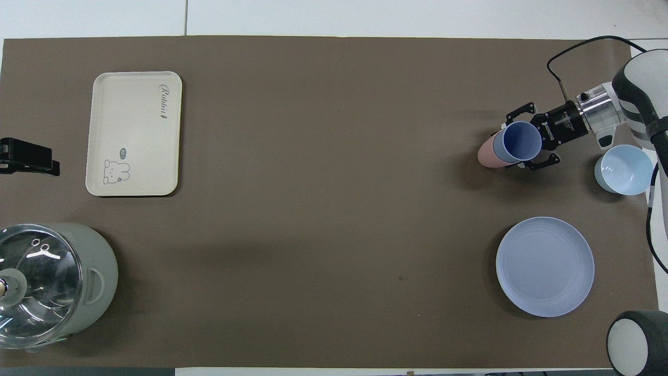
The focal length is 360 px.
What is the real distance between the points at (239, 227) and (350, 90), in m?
0.430
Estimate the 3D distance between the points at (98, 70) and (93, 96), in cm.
6.6
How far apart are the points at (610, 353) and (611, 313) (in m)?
0.452
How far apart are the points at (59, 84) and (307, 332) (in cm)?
85.9
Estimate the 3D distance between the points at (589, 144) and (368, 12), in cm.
63.8
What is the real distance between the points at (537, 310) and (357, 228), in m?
0.446
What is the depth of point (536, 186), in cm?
85.2
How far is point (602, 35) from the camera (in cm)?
91.2
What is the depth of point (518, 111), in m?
0.776
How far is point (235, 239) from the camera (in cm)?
84.6
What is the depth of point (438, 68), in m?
0.892
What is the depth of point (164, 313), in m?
0.815
